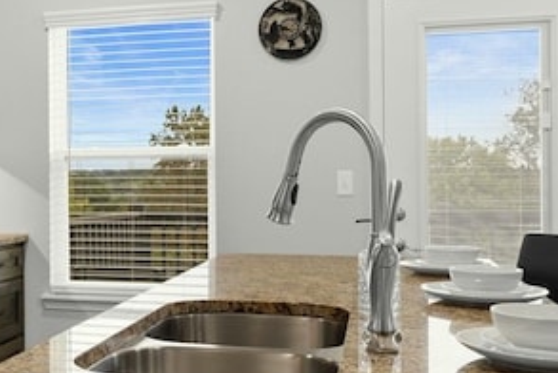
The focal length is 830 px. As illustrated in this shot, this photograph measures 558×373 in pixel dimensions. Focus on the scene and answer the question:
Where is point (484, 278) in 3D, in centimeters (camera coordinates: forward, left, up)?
(180, -42, -19)

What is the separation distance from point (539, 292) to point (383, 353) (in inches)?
25.7

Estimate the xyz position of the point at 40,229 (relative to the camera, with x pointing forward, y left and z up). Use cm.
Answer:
(408, 121, -22)

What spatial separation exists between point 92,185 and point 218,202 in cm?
66

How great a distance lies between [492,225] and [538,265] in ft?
3.76

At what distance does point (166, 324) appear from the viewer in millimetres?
1711

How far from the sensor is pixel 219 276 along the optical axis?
2233mm

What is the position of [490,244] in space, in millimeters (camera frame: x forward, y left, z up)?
(3775, -901, -250)

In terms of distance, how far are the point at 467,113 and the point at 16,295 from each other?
232 centimetres

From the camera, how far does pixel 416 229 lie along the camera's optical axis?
3817 mm

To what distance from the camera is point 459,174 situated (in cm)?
380

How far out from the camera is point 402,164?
3.84 meters

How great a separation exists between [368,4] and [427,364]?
9.28 feet

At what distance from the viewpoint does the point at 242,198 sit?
3.95 metres

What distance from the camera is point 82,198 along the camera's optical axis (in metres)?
4.10

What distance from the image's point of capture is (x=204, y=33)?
13.1 feet

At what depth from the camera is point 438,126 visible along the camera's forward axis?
12.5 feet

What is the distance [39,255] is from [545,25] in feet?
8.51
